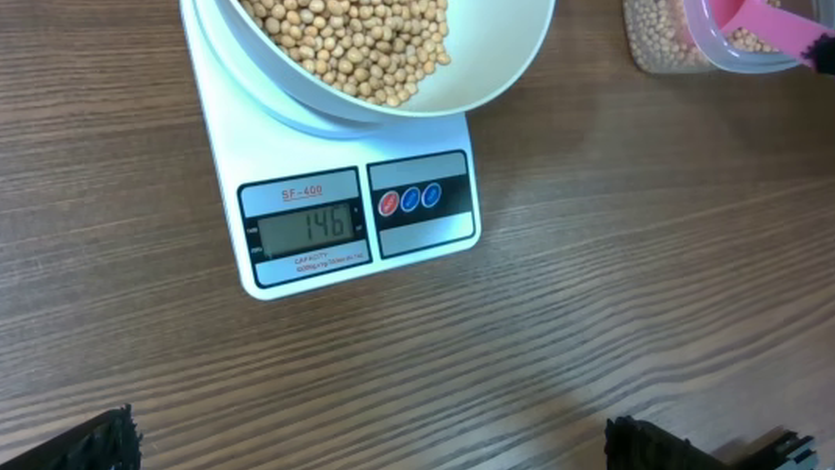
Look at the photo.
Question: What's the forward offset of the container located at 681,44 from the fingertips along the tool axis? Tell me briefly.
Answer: Roughly 32.2 cm.

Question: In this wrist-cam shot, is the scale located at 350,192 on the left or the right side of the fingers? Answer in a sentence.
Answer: That's left.

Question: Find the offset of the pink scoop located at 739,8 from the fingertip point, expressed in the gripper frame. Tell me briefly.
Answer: Roughly 24.1 cm right, 7.7 cm up and 31.2 cm forward.

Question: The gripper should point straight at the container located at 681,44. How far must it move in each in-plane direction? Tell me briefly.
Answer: 21.2 cm right and 5.4 cm up, then it's aligned.

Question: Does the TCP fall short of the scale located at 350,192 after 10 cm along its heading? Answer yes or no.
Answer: yes

